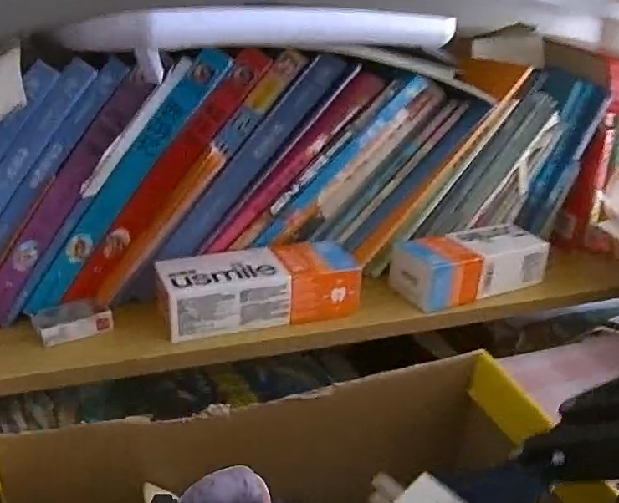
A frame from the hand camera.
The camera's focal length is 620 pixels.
Input: Measured from the camera, is point (85, 173) farther than point (506, 217)?
Output: no
Input: Measured from the camera, is point (432, 484) farther than point (102, 252)?
Output: no
Input: Measured from the camera, is point (534, 76) farther than point (555, 52)?
Output: no
Input: What distance separates point (311, 356) from the camera? [centimeters] Leave out the unit.
Output: 60.8
